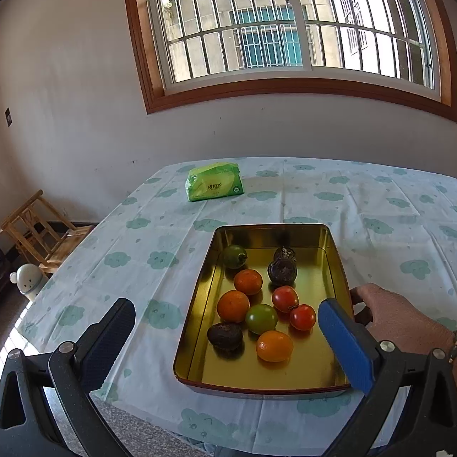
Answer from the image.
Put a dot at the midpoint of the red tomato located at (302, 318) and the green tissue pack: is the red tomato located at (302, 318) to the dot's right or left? Right.
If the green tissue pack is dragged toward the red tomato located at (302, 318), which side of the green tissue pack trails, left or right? Left.
